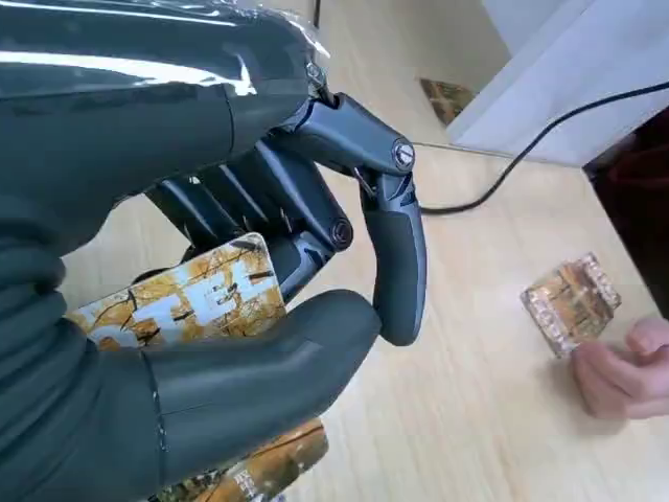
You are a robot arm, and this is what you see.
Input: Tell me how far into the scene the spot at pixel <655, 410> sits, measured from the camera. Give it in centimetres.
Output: 28.1cm
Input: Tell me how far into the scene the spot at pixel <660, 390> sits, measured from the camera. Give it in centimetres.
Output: 26.8cm
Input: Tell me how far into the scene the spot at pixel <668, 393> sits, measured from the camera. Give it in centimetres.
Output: 27.2cm
